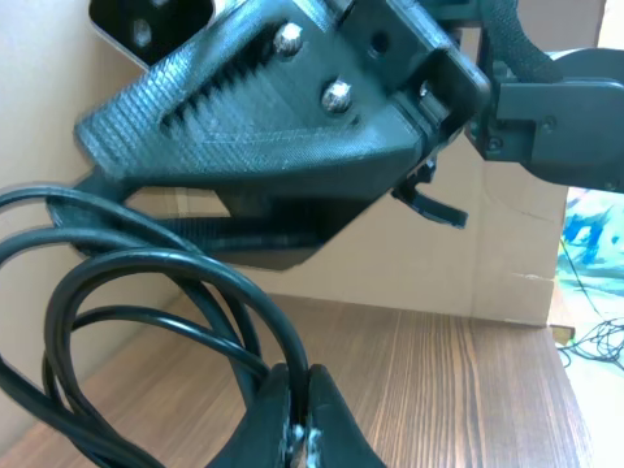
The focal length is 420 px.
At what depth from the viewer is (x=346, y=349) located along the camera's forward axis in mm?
786

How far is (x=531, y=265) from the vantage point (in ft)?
2.601

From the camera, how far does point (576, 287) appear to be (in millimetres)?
2306

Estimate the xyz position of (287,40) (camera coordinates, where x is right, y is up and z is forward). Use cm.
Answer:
(-0.6, 5.1, 11.1)

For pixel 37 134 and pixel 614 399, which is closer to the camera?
pixel 37 134

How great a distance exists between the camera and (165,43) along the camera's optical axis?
160 millimetres

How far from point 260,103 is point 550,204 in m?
0.773

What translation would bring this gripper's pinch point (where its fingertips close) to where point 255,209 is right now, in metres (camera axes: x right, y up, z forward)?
(-0.015, 0.042, 0.041)

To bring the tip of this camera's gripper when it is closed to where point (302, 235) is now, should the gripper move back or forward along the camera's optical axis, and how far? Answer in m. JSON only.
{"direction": "forward", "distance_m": 0.046}

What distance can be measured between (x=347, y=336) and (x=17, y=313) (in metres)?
0.556

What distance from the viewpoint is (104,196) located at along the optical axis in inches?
3.82

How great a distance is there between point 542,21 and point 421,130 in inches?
27.31

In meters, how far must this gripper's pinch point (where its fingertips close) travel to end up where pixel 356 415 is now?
0.595

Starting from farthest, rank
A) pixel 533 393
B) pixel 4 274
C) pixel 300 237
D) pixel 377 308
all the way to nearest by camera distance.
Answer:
pixel 377 308, pixel 533 393, pixel 4 274, pixel 300 237

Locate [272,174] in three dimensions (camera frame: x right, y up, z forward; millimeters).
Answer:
(-9, 14, 98)

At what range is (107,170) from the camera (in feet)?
0.263

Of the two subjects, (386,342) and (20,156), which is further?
(386,342)

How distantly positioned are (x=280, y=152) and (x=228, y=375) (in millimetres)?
697

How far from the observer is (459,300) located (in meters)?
0.862

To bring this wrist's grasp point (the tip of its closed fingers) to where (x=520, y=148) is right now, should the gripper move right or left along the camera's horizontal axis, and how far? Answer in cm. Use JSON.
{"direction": "right", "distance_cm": 9.3}

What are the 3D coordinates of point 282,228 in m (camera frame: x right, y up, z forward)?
(-0.010, 0.002, 0.138)

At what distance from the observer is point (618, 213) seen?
2106 mm

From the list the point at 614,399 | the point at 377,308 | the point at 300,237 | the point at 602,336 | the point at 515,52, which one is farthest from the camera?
the point at 602,336

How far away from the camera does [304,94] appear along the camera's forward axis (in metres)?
0.109

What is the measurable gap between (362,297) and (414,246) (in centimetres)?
16.7

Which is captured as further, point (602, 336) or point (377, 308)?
point (602, 336)

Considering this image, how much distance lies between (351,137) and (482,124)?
102 millimetres
